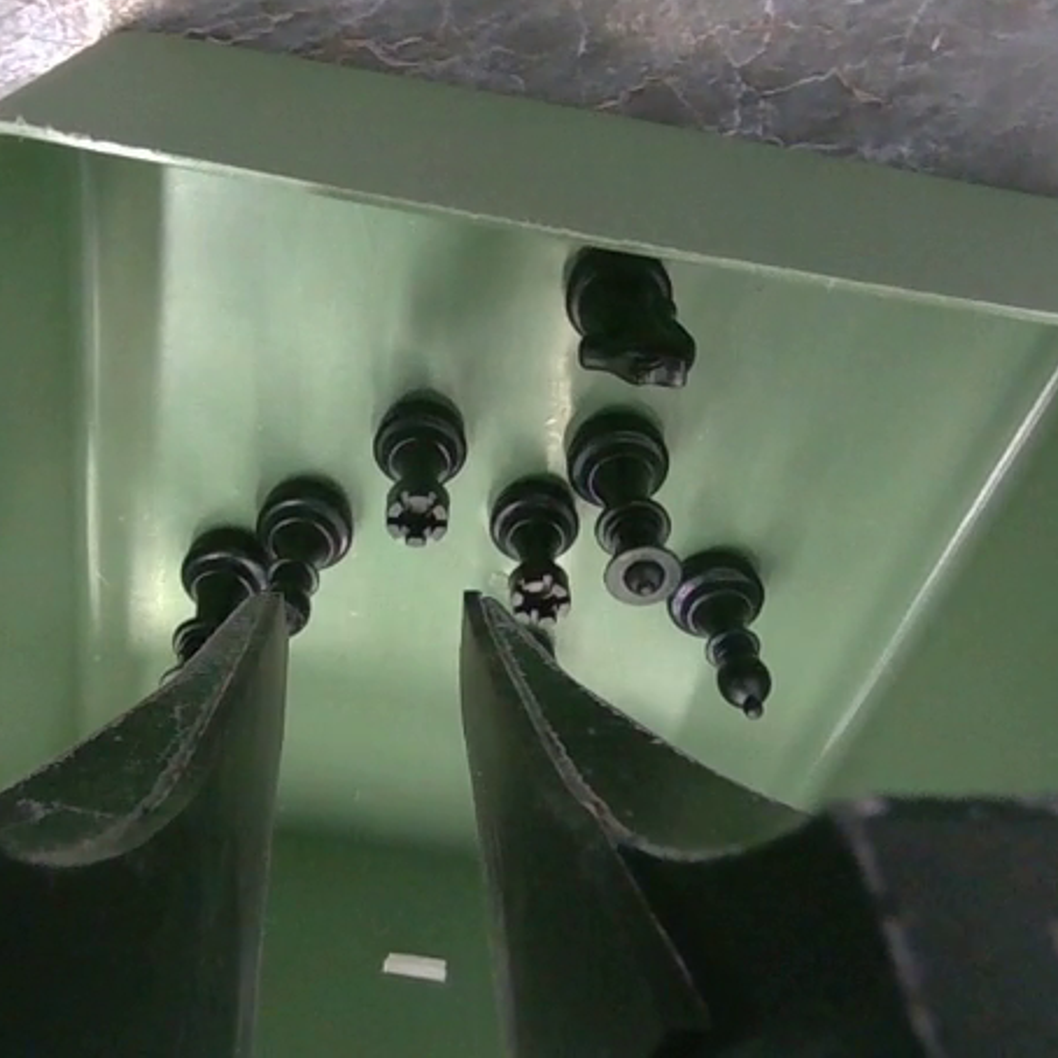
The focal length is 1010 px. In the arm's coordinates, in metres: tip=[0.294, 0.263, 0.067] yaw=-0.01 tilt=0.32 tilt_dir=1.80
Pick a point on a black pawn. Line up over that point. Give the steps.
Black pawn: at (721, 593)
Where the gripper would land: (385, 508)
Offset right in the picture ≈ 0.066 m
Offset up in the picture ≈ -0.029 m
Picture right, in the arm's axes = (cos(yaw), sin(yaw)) = (cos(-0.01), sin(-0.01)) = (1.000, -0.010)
Picture up, in the arm's axes = (-sin(yaw), cos(yaw)) = (0.010, 1.000)
Move = offset right × picture right + offset up × picture up = 0.066 × (1.000, -0.010) + (-0.029) × (0.010, 1.000) = (0.066, -0.030) m
Target = tip + move = (0.294, 0.263) + (0.066, -0.030) = (0.360, 0.233) m
Distance to move = √(0.066² + (-0.030)²) = 0.072 m
Lined up before the move (within 0.02 m)? 0.072 ≥ 0.02, so no
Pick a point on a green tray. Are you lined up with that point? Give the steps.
Green tray: at (1024, 441)
Where the gripper would land: (385, 508)
Offset right in the picture ≈ 0.117 m
Offset up in the picture ≈ 0.004 m
Picture right, in the arm's axes = (cos(yaw), sin(yaw)) = (cos(-0.01), sin(-0.01)) = (1.000, -0.010)
Picture up, in the arm's axes = (-sin(yaw), cos(yaw)) = (0.010, 1.000)
Move = offset right × picture right + offset up × picture up = 0.117 × (1.000, -0.010) + 0.004 × (0.010, 1.000) = (0.117, 0.003) m
Target = tip + move = (0.294, 0.263) + (0.117, 0.003) = (0.411, 0.266) m
Distance to move = √(0.117² + 0.003²) = 0.117 m
Lined up (within 0.02 m)? 0.117 ≥ 0.02, so no
